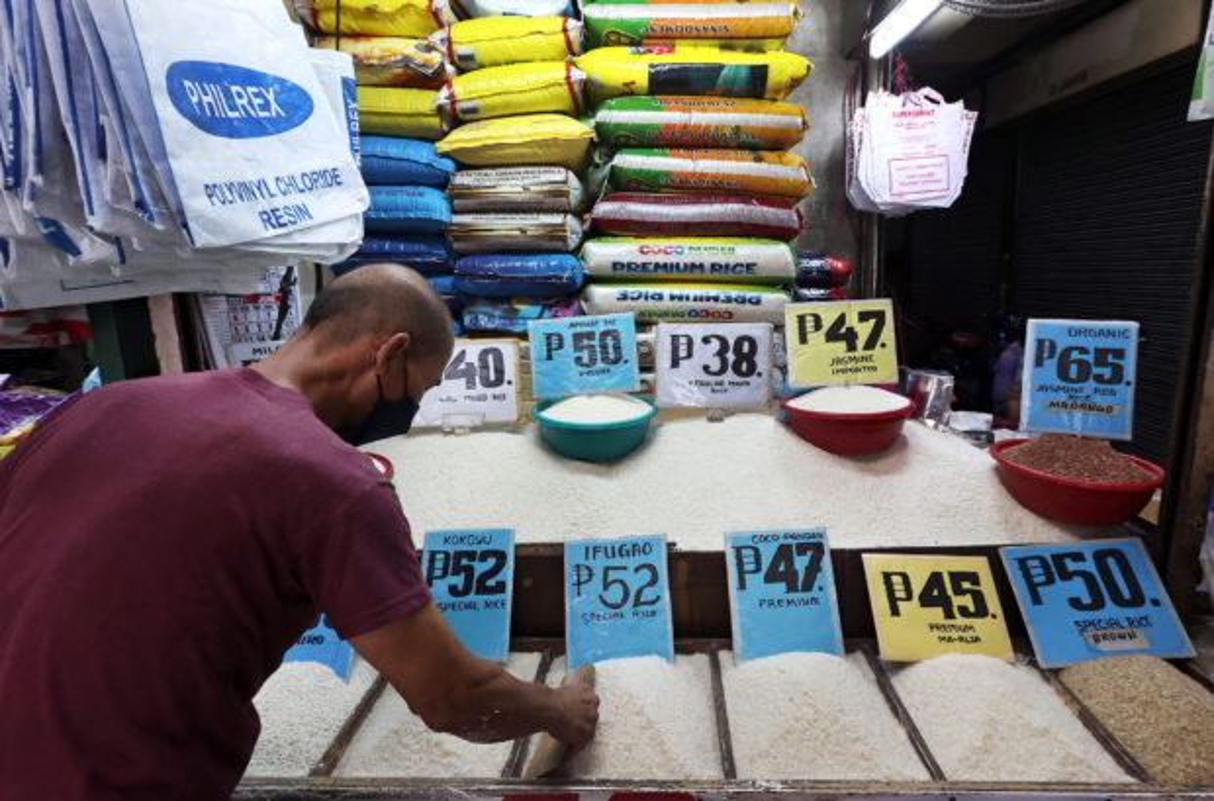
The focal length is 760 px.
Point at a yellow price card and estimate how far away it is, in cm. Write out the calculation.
Position in the image: (934, 608)
Edges: (868, 586), (1007, 629)
Size in the image = sqrt((1007 - 868)^2 + (629 - 586)^2) = 145 px
Physical size ≈ 27.0 cm
Distance from the camera = focal length * physical size / size in the image = 760 * 27.0 / 145 = 141.5 cm
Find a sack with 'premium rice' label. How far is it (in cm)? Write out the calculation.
Position in the image: (690, 259)
Edges: (582, 257), (793, 261)
Size in the image = sqrt((793 - 582)^2 + (261 - 257)^2) = 211 px
Physical size ≈ 63.7 cm
Distance from the camera = focal length * physical size / size in the image = 760 * 63.7 / 211 = 229.4 cm
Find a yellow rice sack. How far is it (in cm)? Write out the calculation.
Position in the image: (690, 73)
Edges: (578, 67), (807, 73)
Size in the image = sqrt((807 - 578)^2 + (73 - 67)^2) = 229 px
Physical size ≈ 68.3 cm
Distance from the camera = focal length * physical size / size in the image = 760 * 68.3 / 229 = 226.7 cm
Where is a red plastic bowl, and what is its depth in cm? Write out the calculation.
Position in the image: (1073, 492)
Edges: (999, 478), (1146, 504)
Size in the image = sqrt((1146 - 999)^2 + (504 - 478)^2) = 149 px
Physical size ≈ 28.4 cm
Distance from the camera = focal length * physical size / size in the image = 760 * 28.4 / 149 = 144.9 cm
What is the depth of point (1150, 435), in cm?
313.0
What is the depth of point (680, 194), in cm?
235.2
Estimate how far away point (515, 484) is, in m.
1.636
